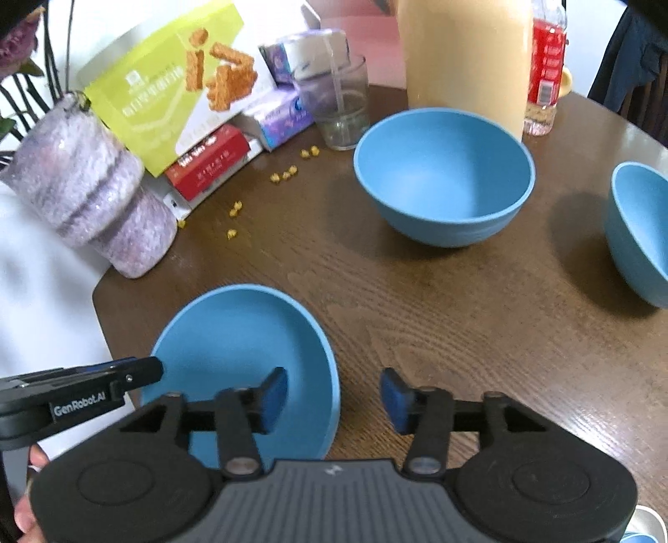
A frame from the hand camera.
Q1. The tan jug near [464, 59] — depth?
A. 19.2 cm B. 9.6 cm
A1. A

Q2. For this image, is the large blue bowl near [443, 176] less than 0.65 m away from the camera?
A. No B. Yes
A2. B

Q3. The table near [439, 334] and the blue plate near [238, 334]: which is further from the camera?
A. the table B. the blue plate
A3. A

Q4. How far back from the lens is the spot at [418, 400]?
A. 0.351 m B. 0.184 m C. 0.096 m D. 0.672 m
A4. C

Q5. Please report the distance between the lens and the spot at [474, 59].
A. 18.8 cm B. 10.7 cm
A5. A

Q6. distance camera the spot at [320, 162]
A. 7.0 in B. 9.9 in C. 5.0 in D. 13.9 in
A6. D

